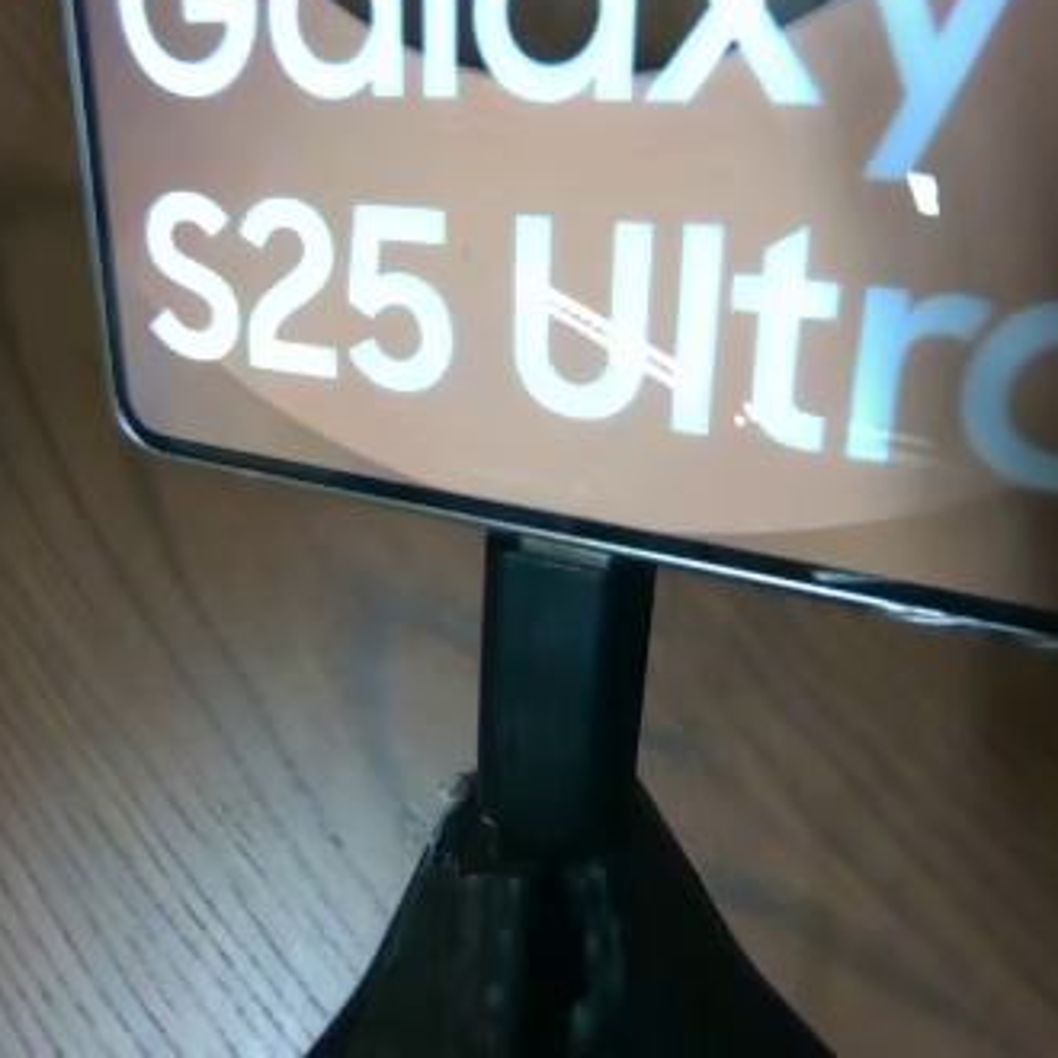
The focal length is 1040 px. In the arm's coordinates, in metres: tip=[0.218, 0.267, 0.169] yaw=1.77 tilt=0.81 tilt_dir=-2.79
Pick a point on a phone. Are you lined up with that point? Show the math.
Phone: pixel (745, 242)
Where the gripper would land if it went straight down: (630, 870)
Gap right in the image ~ 0.020 m
Gap up in the image ~ 0.031 m
Image right, in the arm's axes = (cos(yaw), sin(yaw)) = (cos(1.77), sin(1.77)) = (-0.198, 0.980)
Image up, in the arm's axes = (-sin(yaw), cos(yaw)) = (-0.980, -0.198)
Move = gap right * image right + gap up * image up = 0.020 * (-0.198, 0.980) + 0.031 * (-0.980, -0.198) = (-0.034, 0.013) m
Target = tip + move = (0.218, 0.267) + (-0.034, 0.013) = (0.184, 0.280) m
Distance to move = sqrt((-0.034)**2 + 0.013**2) = 0.036 m
Lined up (within 0.02 m)? 0.036 >= 0.02, so no
